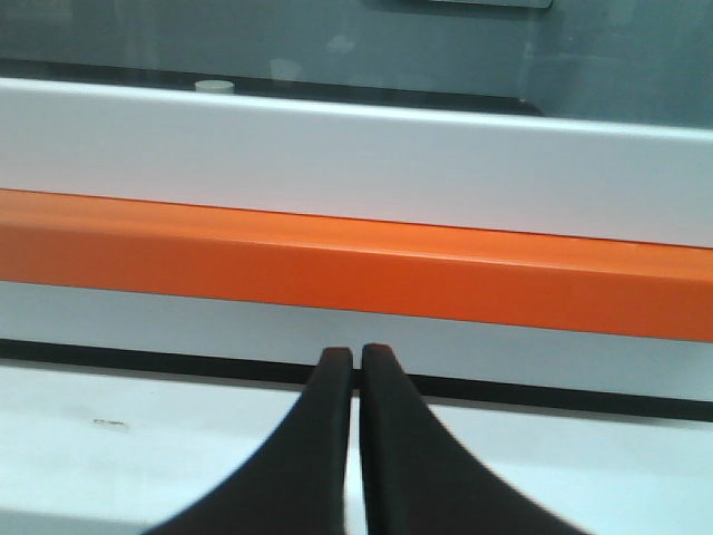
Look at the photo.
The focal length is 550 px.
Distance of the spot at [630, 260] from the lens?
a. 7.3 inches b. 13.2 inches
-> a.
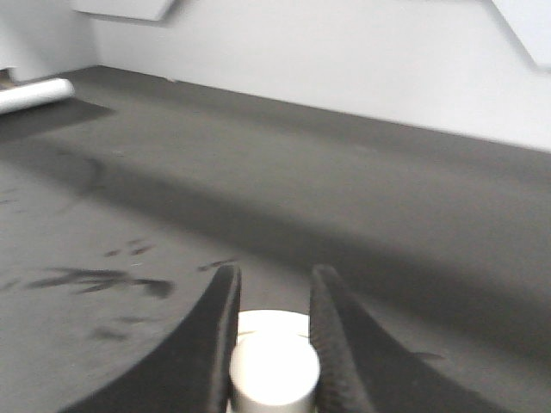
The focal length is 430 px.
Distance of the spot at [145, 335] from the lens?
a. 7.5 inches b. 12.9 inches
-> b.
